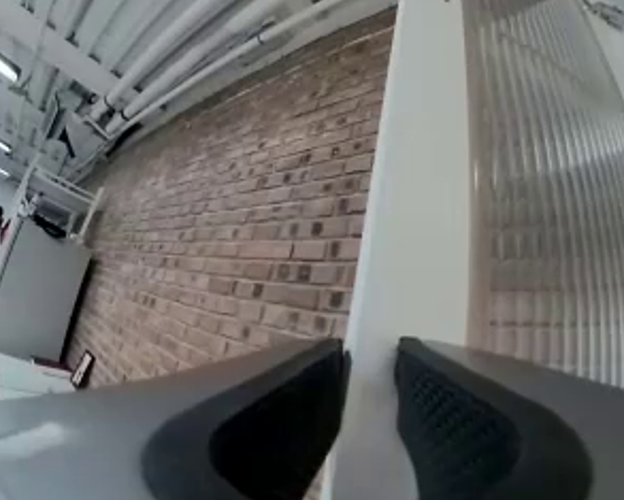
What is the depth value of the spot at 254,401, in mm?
73 mm
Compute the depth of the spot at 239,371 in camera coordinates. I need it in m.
0.087 m
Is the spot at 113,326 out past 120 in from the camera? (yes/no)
no
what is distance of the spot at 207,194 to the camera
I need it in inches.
52.8 in
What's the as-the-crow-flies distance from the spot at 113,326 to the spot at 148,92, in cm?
143.5 cm
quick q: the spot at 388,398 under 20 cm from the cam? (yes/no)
yes
